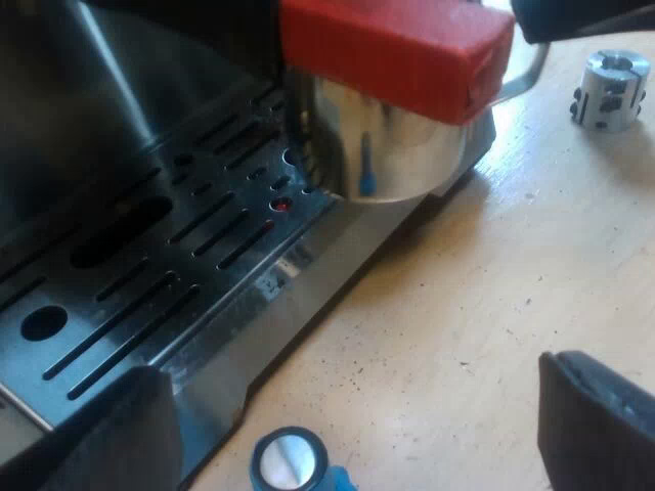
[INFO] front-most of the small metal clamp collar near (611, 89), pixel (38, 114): pixel (38, 114)
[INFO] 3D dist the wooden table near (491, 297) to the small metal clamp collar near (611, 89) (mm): 173
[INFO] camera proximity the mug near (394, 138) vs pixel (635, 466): pixel (635, 466)
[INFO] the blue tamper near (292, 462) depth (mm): 194
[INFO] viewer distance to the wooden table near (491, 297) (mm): 323
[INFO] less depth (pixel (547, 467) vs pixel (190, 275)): pixel (547, 467)
